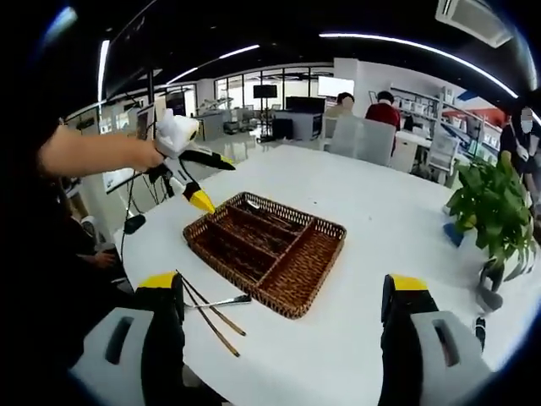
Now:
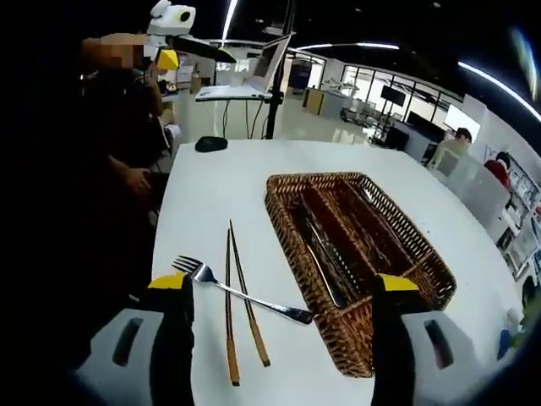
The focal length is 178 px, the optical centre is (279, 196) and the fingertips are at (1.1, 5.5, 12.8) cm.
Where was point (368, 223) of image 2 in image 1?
[258, 225]
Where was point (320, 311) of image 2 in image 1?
[249, 290]
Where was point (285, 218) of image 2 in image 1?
[203, 251]
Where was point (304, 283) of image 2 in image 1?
[234, 281]
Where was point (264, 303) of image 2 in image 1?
[220, 302]
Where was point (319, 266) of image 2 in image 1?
[239, 268]
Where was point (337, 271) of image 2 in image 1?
[251, 264]
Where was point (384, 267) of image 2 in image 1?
[283, 247]
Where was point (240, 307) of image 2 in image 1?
[210, 312]
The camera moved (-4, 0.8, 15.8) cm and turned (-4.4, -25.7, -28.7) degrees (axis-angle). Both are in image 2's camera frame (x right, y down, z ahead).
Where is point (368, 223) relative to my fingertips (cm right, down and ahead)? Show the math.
Same point in image 1: (258, 225)
Lens distortion: too large to triangulate
Depth by eye: about 30.5 cm
Right of the camera: about 16.9 cm
Down from the camera: about 5.1 cm
From the fingertips = (right, down, depth) - fingertips = (16.9, 5.1, 30.5) - (1.1, 5.5, 12.8) = (15.8, -0.4, 17.7) cm
Is that point where the fingertips would close? no
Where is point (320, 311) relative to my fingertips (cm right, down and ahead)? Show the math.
Same point in image 1: (249, 290)
Lens distortion: too large to triangulate
Depth by eye: about 17.0 cm
Right of the camera: about 4.7 cm
Down from the camera: about 13.2 cm
From the fingertips = (right, down, depth) - fingertips = (4.7, 13.2, 17.0) - (1.1, 5.5, 12.8) = (3.6, 7.7, 4.2) cm
Is that point where the fingertips would close? no
